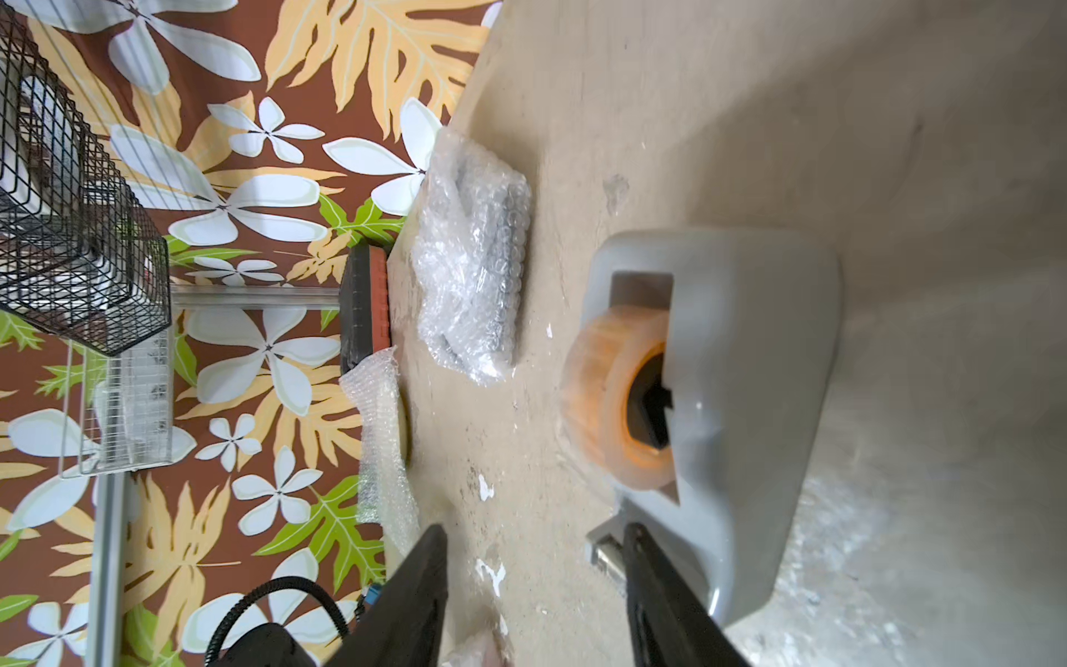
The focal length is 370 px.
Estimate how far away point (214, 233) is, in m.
0.560
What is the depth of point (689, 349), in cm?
9.2
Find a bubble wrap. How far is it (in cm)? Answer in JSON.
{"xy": [468, 251], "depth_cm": 23.4}
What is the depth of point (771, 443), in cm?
10.3
